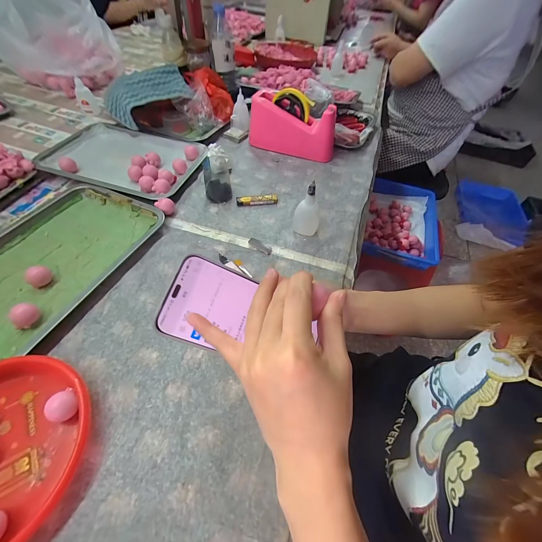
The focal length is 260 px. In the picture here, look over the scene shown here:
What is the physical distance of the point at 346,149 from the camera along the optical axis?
631mm

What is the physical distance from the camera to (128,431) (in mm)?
277

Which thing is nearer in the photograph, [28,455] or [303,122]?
[28,455]

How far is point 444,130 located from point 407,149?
12.5 cm

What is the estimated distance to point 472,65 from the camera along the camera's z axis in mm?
769

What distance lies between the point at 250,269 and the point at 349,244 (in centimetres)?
18.5

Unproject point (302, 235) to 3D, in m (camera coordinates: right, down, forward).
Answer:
(0.058, -0.064, 0.461)

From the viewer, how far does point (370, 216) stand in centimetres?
92.2

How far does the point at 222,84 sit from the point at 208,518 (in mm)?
908

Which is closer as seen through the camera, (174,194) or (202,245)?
(202,245)

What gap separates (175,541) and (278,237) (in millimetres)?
392

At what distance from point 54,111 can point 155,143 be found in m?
0.387

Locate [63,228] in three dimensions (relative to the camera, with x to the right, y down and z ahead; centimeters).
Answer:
(-36.6, -7.5, 45.1)

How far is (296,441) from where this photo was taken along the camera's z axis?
145mm

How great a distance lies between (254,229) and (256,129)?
31.3cm

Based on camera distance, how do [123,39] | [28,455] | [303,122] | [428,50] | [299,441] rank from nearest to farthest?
1. [299,441]
2. [28,455]
3. [303,122]
4. [428,50]
5. [123,39]

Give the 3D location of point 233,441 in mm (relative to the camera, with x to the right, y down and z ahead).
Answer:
(-41, 183, 274)

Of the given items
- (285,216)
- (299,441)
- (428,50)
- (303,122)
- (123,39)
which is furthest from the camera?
(123,39)

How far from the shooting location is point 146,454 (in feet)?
0.870

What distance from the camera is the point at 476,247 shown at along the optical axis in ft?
5.163

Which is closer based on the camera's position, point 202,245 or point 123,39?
point 202,245

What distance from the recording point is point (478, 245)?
1575 mm

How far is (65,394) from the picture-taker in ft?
0.896
